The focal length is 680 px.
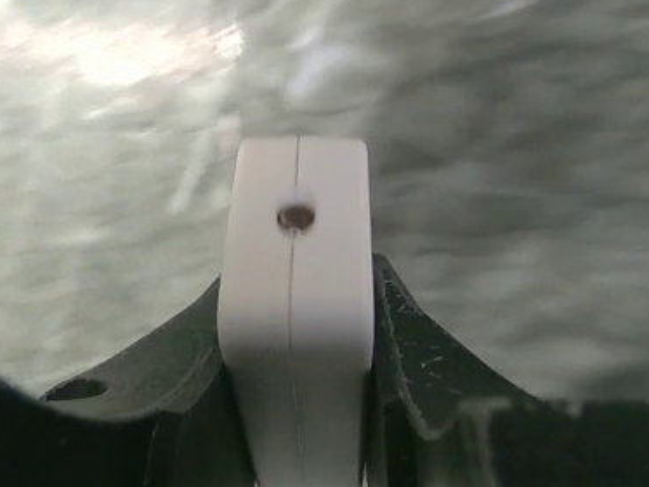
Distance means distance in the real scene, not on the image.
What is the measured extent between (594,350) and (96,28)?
5.93 inches

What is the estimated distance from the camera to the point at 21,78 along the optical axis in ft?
0.483

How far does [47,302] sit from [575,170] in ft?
0.452

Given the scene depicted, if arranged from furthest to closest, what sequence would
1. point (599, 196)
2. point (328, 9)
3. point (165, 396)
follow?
1. point (599, 196)
2. point (328, 9)
3. point (165, 396)

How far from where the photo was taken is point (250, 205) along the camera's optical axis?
0.094 metres

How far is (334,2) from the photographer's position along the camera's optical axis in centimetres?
13.6

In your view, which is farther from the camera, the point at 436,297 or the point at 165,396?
the point at 436,297

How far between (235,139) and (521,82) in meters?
0.065

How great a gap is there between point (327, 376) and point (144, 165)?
0.289 feet

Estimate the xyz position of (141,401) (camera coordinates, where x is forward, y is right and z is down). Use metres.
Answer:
(0.075, -0.020, 0.017)

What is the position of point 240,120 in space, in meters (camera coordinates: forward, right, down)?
(0.151, -0.019, -0.028)

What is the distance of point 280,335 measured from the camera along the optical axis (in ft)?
0.278

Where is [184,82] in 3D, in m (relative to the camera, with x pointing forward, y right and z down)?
(0.147, -0.030, -0.035)

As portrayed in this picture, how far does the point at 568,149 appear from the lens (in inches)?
6.01

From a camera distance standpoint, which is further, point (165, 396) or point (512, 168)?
point (512, 168)

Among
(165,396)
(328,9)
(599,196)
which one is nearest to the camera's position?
(165,396)

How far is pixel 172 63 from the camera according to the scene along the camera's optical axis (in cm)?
14.4

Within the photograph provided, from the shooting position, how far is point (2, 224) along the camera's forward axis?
169 millimetres

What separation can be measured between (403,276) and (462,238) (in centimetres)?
1.8

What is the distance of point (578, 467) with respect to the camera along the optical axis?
0.109ft

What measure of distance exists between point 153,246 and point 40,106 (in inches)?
1.68

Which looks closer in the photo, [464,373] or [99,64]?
[464,373]

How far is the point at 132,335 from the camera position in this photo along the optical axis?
0.188 meters
